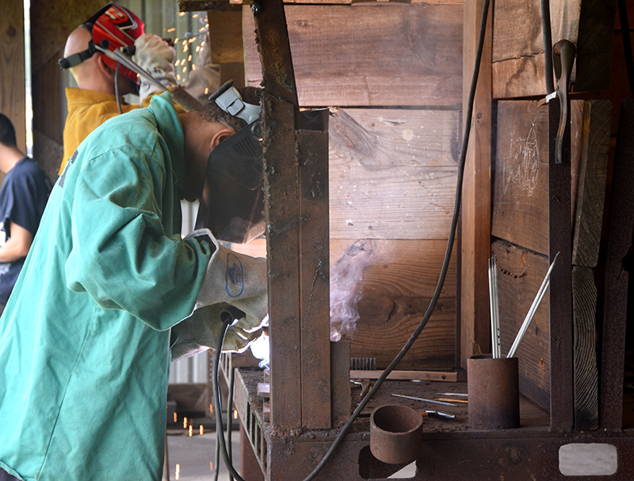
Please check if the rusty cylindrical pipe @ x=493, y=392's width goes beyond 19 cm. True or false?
false
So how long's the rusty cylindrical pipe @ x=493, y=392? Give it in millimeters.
Maybe 140 mm.
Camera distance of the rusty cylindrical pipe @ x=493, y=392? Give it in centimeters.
I'd estimate 158.0 cm.
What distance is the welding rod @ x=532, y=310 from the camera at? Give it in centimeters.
Looks like 155.8 cm.
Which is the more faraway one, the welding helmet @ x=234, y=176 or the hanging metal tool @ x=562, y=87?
The welding helmet, by depth.
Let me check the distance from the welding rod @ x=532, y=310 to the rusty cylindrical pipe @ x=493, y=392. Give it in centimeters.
It comes to 17.1 cm.
